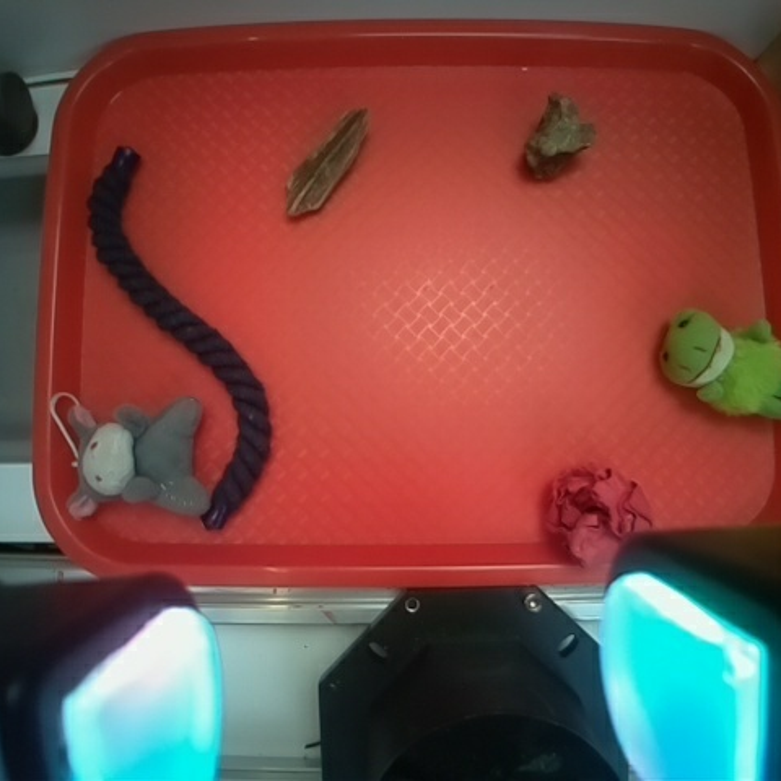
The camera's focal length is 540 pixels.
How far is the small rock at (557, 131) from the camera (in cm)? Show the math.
Actual span ≈ 3.5 cm
Endpoints: (525, 161), (578, 113)
Span in pixels = √((578 − 525)² + (161 − 113)²) = 72 px
Depth = focal length × actual span ÷ span in pixels = 540 × 3.5 ÷ 72 = 26.2 cm
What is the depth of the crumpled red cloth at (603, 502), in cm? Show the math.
Actual span ≈ 4.7 cm
Endpoints: (562, 543), (629, 478)
Span in pixels = √((629 − 562)² + (543 − 478)²) = 93 px
Depth = focal length × actual span ÷ span in pixels = 540 × 4.7 ÷ 93 = 27.3 cm
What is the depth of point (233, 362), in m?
0.270
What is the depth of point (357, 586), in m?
0.269
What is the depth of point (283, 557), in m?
0.270
